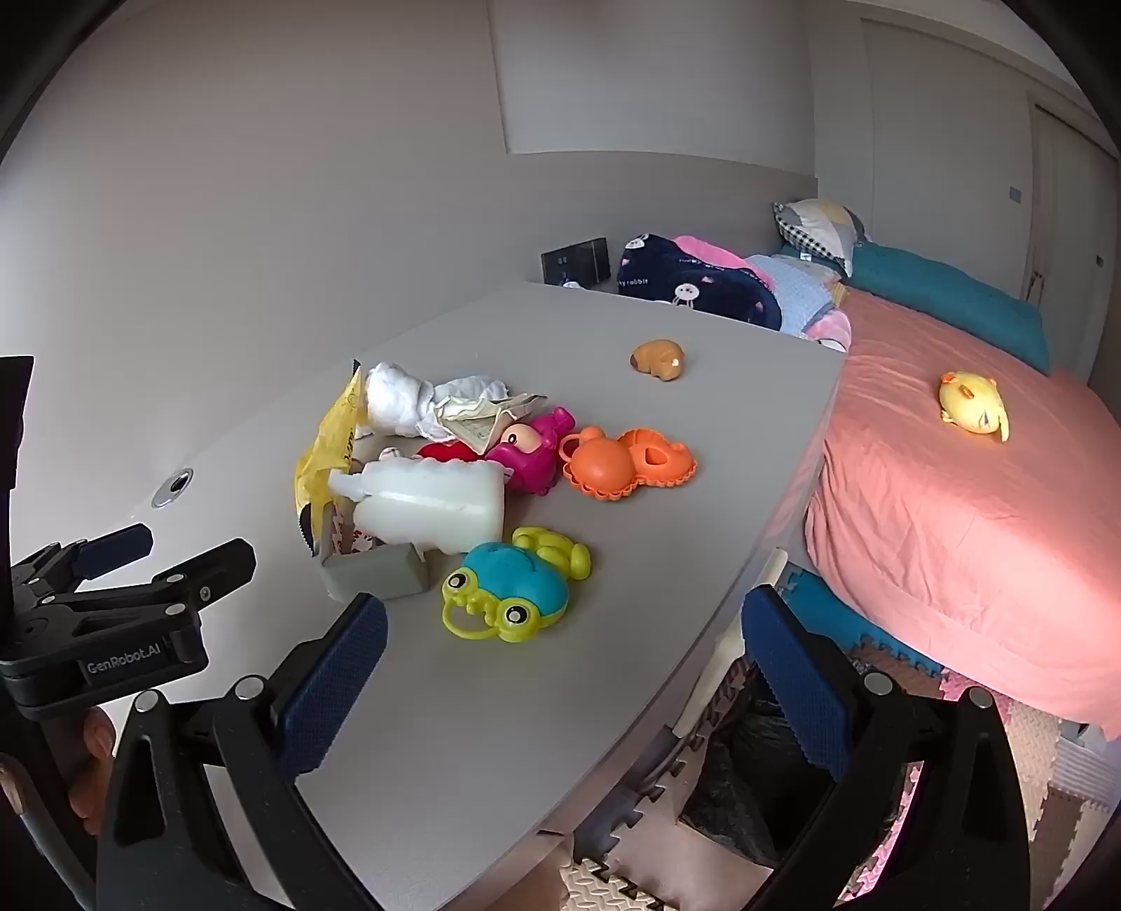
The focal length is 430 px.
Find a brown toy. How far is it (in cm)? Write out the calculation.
Pixel: (659, 359)
Endpoints: (636, 348), (684, 367)
Apparent span = √((684 − 636)² + (367 − 348)²) = 52 px
Physical span ≈ 4.4 cm
Distance from the camera = focal length × physical span / apparent span = 430 × 4.4 / 52 = 36.4 cm
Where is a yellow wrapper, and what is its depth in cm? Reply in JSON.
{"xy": [333, 447], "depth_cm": 25.9}
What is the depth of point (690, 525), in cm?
23.6
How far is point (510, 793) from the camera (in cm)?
13.6
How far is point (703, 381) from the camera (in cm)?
35.4
